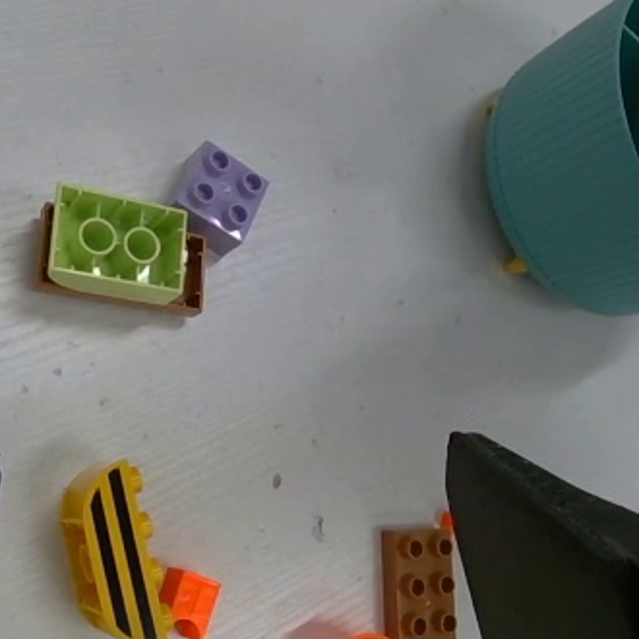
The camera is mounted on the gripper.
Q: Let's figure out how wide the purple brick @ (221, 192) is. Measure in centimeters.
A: 3.2 centimeters
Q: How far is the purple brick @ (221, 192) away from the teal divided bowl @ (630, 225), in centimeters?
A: 17.6 centimeters
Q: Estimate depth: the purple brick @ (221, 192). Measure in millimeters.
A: 300 millimeters
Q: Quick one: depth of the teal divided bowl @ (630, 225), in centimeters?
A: 32.3 centimeters
